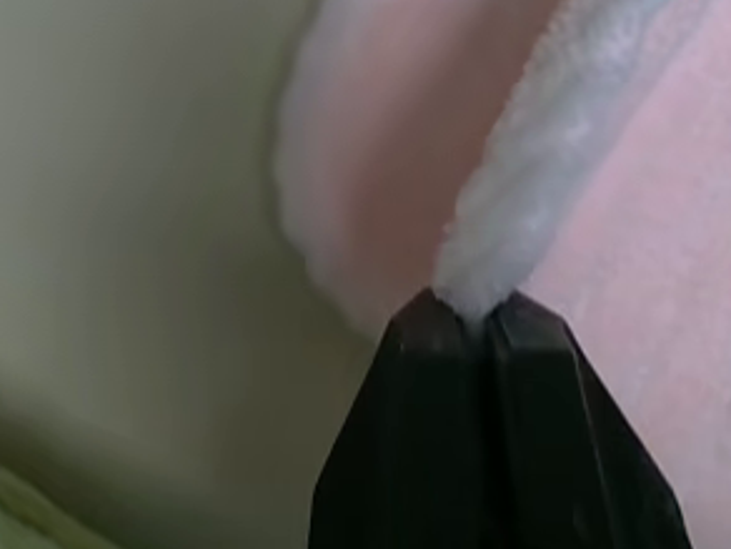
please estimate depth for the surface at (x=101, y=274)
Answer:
18.2 cm
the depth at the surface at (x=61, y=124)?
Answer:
18.1 cm
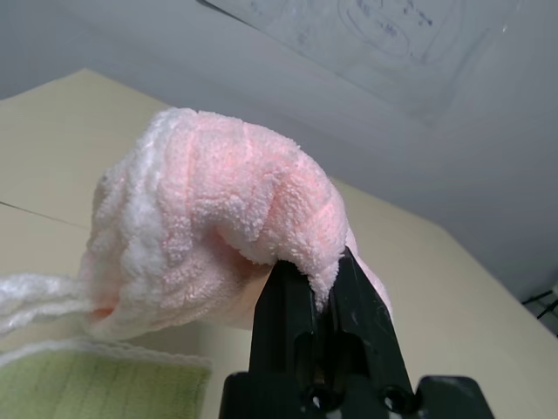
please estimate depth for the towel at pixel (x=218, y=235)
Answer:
9.8 cm
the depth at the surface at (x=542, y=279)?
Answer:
207.9 cm
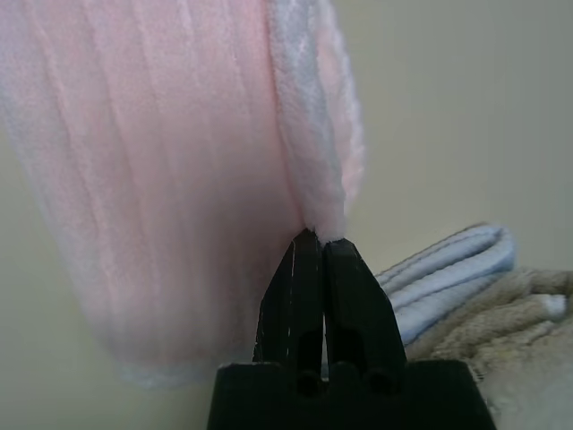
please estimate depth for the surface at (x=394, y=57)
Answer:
17.0 cm
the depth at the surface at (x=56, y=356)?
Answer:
12.2 cm
